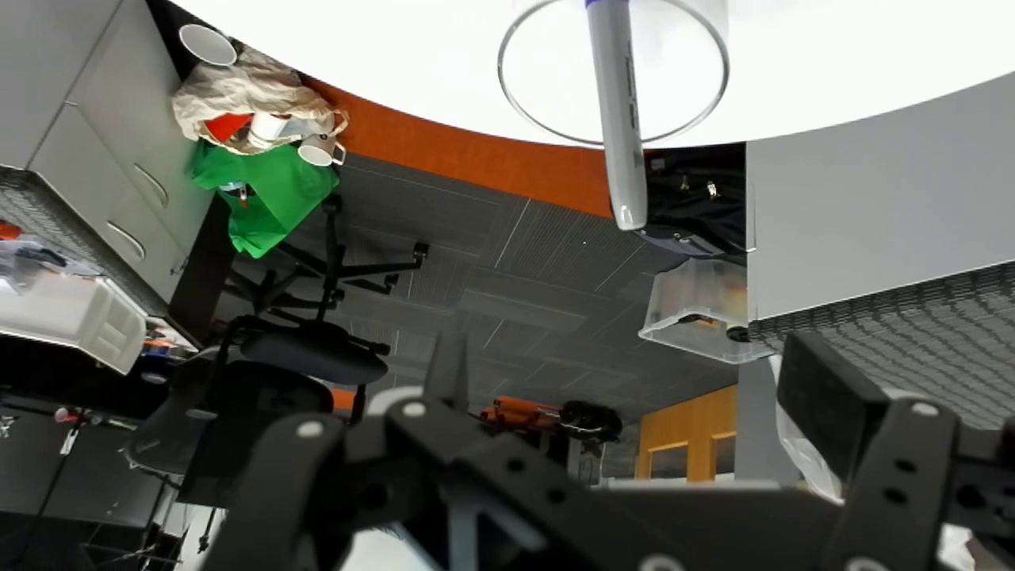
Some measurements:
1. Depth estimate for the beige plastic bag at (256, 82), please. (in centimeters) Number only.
140.7
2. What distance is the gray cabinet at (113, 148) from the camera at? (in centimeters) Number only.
127.3
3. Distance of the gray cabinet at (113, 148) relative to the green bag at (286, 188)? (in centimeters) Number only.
51.6
